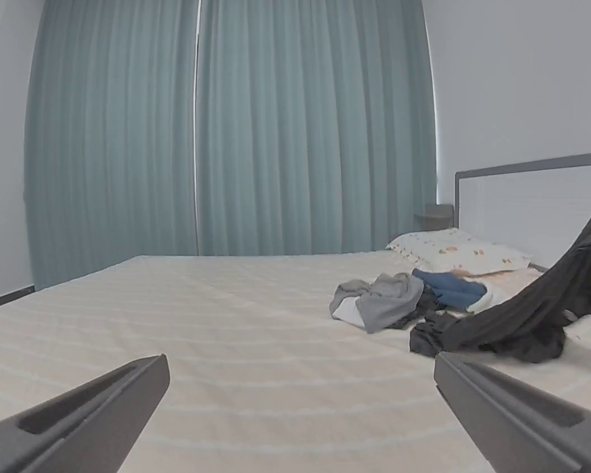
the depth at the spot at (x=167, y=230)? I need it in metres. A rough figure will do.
1.96 m
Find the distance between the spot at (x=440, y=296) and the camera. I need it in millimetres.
738 mm
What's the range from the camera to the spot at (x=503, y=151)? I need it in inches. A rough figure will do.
46 in
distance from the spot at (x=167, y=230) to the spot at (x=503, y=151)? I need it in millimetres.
2098 mm
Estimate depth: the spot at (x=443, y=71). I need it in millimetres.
1631 mm
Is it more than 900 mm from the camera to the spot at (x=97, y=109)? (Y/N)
Y
